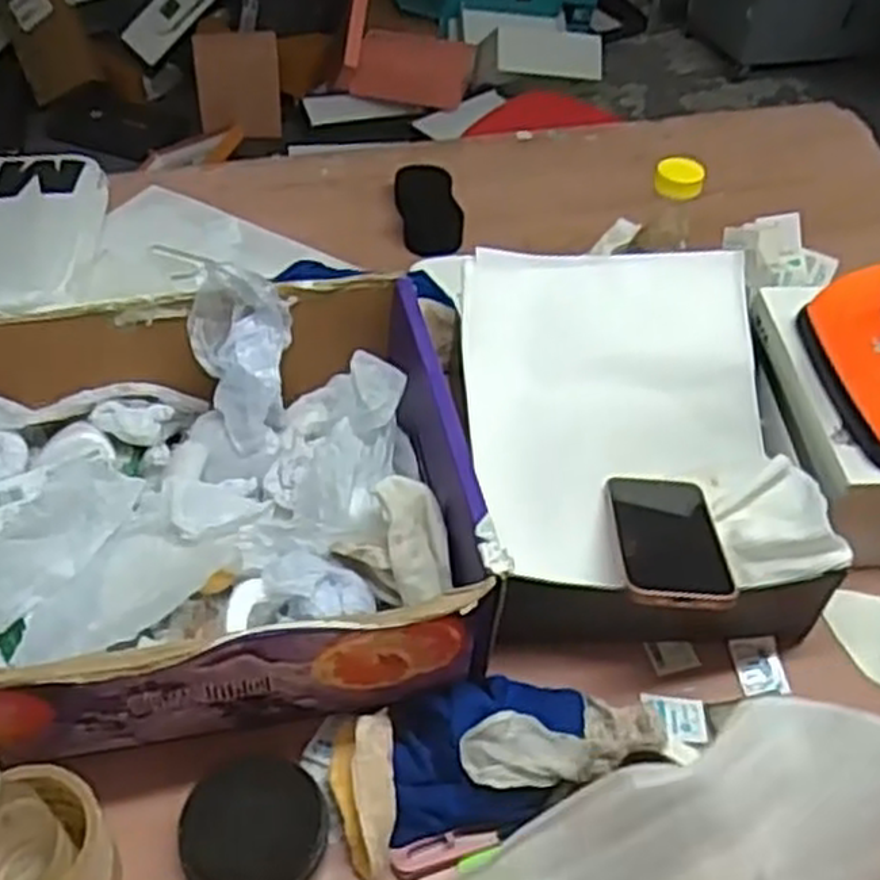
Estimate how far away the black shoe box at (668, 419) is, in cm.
80.0
